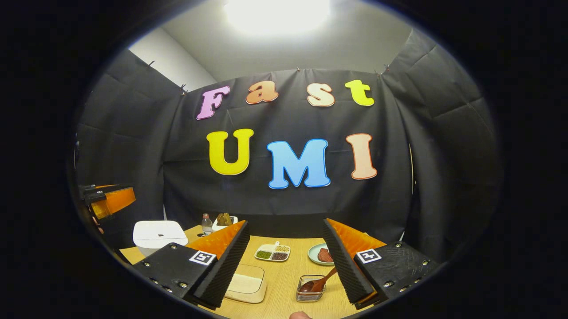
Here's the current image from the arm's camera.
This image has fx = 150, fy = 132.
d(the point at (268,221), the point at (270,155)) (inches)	17
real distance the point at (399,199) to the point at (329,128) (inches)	26
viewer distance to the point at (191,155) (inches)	33
